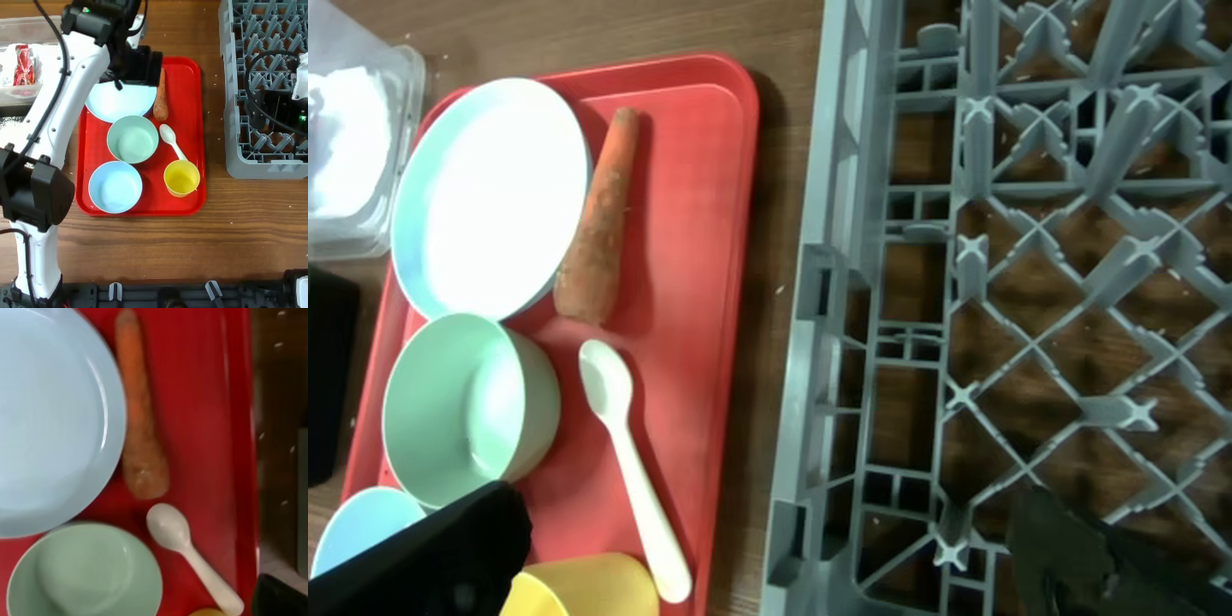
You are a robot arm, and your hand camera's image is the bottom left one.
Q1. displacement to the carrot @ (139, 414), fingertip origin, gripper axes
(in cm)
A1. Right: 2.2 centimetres, up: 1.4 centimetres, forward: 16.1 centimetres.

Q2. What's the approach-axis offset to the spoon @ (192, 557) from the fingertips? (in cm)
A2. About 15.6 centimetres.

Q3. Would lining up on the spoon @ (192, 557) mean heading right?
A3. Yes.

